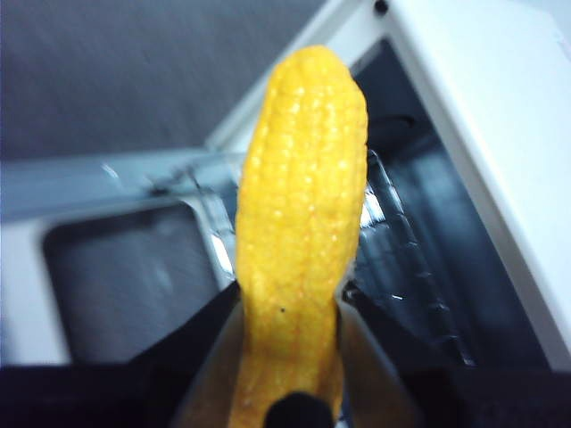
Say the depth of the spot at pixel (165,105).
32.3 cm
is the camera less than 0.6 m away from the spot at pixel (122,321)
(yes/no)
Yes
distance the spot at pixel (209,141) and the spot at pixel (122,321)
15.3 cm
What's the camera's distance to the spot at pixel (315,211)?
10.9 cm
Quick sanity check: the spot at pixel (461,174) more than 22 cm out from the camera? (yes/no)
No
